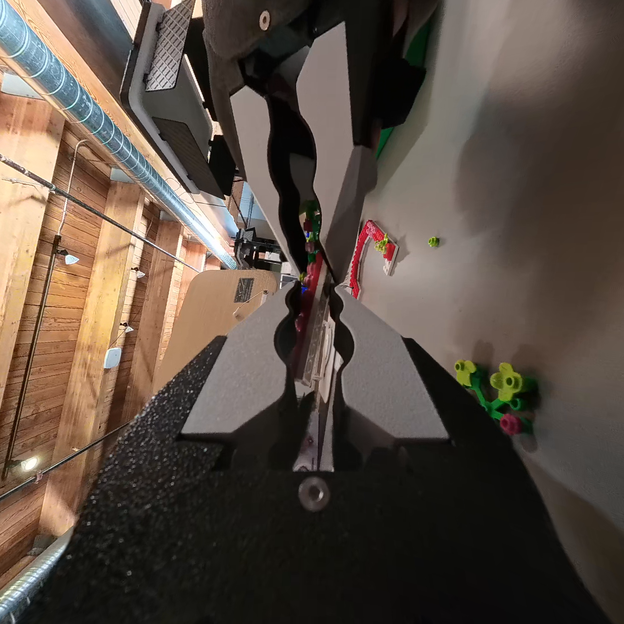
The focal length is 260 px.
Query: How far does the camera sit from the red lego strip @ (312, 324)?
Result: Approximately 4.9 inches
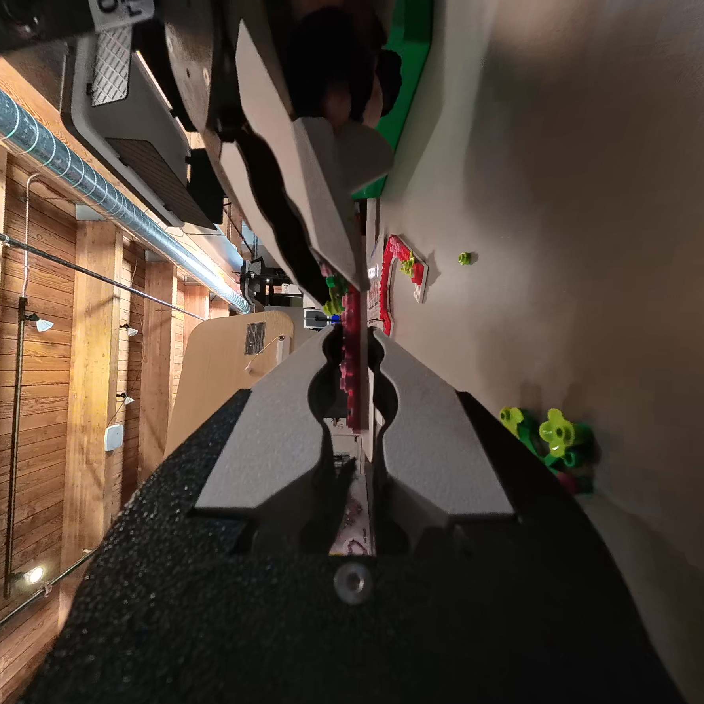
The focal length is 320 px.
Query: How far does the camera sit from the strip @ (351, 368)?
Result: Approximately 5.0 inches
